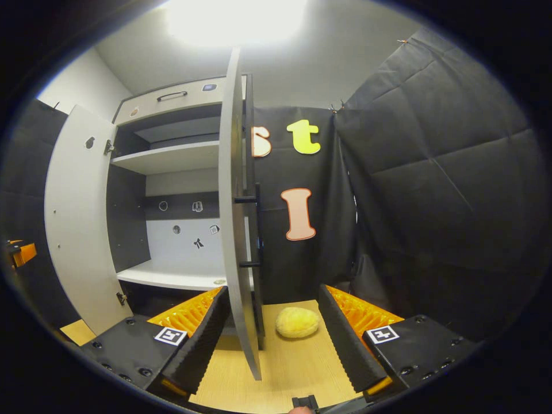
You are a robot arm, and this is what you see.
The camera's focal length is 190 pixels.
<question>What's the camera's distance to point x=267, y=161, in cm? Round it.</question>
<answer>101 cm.</answer>
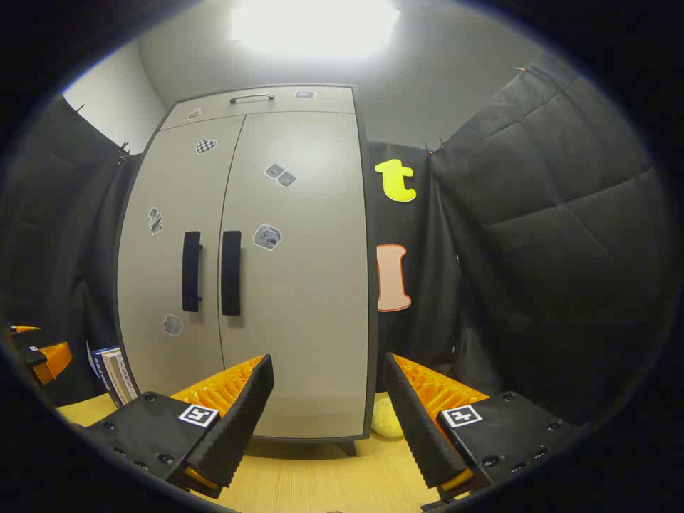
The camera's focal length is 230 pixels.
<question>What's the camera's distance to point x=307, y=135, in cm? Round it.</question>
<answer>39 cm.</answer>
